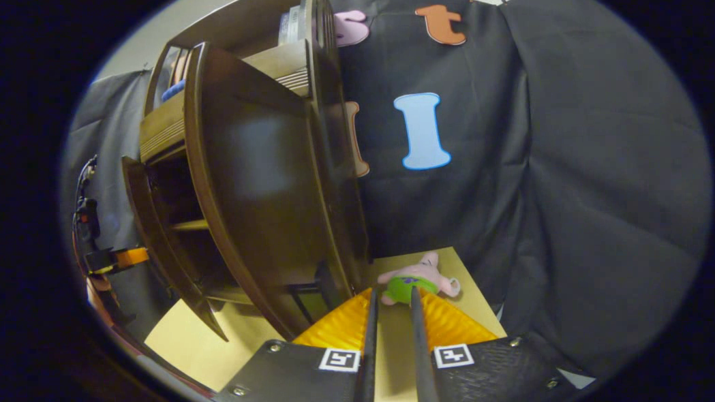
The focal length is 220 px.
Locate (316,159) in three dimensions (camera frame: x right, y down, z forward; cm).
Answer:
(-6.6, -7.4, 33.7)

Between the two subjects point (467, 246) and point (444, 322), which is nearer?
point (444, 322)

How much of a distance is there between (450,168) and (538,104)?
0.487m

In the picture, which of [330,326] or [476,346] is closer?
[476,346]

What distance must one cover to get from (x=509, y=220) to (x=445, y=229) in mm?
308

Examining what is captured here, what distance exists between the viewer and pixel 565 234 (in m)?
0.506

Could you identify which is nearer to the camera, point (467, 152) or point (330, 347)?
point (330, 347)

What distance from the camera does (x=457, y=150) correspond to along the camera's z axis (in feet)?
2.179

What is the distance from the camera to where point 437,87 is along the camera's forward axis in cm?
62.3

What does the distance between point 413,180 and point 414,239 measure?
0.241 meters

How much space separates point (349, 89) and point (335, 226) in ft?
1.763

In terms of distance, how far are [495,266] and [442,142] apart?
0.669 meters

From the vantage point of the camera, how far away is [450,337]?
0.077 m

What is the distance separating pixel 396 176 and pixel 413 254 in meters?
0.315

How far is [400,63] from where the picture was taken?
611 millimetres

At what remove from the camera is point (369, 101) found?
0.653 m

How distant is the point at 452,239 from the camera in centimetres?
75.5

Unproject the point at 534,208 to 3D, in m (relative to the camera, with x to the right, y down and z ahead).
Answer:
(0.717, 0.034, 0.682)

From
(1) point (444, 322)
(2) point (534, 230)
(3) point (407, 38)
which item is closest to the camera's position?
(1) point (444, 322)

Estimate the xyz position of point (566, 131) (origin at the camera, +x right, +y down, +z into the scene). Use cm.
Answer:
(68.6, -27.5, 44.1)

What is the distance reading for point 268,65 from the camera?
294 millimetres

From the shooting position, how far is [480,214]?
0.732 metres

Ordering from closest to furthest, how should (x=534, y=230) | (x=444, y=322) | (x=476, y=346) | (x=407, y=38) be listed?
(x=476, y=346), (x=444, y=322), (x=407, y=38), (x=534, y=230)
